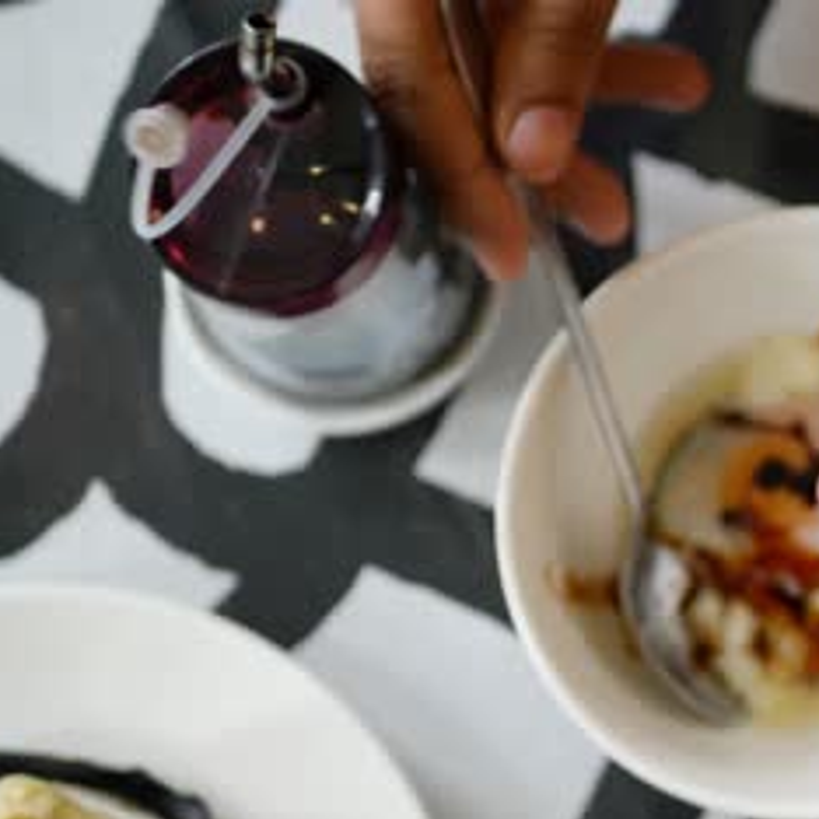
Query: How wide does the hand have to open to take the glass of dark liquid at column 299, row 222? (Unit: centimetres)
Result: I'd say 5.6 cm.
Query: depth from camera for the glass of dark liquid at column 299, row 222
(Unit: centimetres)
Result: 56.1 cm.
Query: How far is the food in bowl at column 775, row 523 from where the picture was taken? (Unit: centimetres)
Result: Somewhere near 62.8 cm.
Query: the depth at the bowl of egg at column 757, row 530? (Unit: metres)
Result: About 0.629 m.
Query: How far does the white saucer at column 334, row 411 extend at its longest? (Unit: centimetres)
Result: 7.2 cm.
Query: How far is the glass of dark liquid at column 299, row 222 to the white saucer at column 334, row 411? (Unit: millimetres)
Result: Looks like 79 mm.
